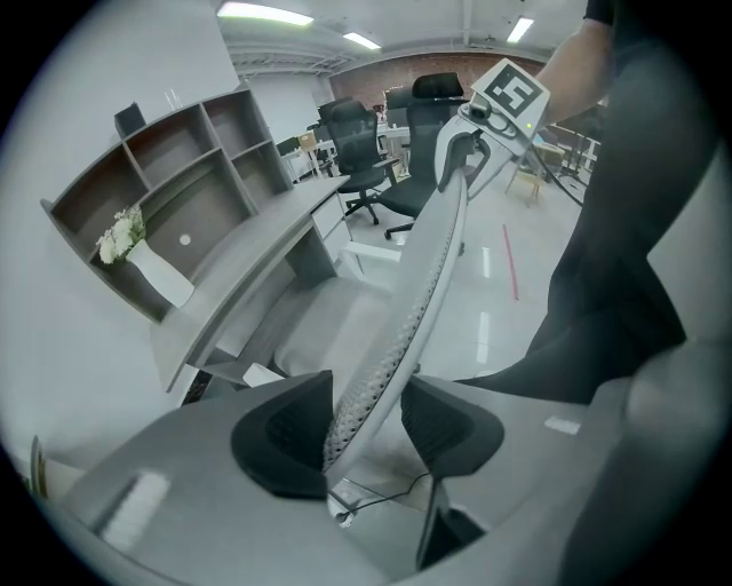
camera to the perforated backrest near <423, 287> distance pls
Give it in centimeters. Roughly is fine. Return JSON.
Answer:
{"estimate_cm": 10}
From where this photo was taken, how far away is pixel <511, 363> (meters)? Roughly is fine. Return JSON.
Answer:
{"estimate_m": 0.72}
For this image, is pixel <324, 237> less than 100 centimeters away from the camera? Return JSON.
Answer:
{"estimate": true}
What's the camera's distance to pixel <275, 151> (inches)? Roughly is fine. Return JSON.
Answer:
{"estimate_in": 26}
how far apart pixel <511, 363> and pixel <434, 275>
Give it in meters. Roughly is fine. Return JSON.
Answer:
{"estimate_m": 1.05}
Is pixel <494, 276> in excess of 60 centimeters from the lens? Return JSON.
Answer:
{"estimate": true}
